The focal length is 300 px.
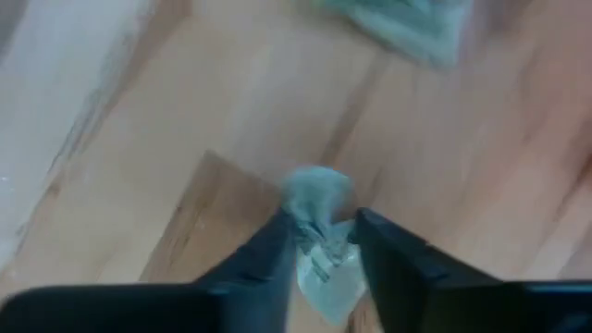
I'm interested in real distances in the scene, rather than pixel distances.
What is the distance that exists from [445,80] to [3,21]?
14.7 cm

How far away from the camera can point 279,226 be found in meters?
0.089

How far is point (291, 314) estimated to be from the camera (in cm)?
10.3

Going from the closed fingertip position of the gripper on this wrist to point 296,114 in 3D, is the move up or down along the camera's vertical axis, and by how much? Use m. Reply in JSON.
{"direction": "up", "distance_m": 0.036}

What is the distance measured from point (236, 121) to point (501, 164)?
8.9 cm

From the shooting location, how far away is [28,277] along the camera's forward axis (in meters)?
0.109

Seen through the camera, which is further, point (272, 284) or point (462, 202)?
point (462, 202)

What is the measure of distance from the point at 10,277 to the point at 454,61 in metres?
0.173

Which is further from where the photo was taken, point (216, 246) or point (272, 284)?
point (216, 246)

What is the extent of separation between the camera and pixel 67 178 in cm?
10.4

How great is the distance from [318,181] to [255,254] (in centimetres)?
3.8

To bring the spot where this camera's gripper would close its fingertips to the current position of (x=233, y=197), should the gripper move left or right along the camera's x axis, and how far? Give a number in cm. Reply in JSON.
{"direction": "left", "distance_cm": 3.3}

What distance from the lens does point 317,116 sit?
9.9 centimetres

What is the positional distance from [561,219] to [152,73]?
0.476ft

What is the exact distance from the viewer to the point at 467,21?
0.309ft

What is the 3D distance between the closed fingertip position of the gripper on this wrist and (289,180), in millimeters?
21

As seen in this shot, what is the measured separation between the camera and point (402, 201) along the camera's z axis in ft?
0.331

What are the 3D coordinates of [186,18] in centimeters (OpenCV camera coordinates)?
(-3.7, -4.9, 9.7)

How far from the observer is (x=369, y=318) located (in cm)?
10.1

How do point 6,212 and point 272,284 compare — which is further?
point 6,212

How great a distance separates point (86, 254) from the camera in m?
0.107

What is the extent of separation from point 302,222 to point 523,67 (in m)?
0.086

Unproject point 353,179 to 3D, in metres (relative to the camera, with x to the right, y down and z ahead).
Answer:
(0.018, 0.004, 0.101)

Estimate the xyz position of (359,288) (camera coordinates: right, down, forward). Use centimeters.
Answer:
(2.0, 3.9, 9.8)

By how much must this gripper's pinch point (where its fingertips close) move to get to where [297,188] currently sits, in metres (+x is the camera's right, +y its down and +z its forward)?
(-0.011, -0.012, -0.008)
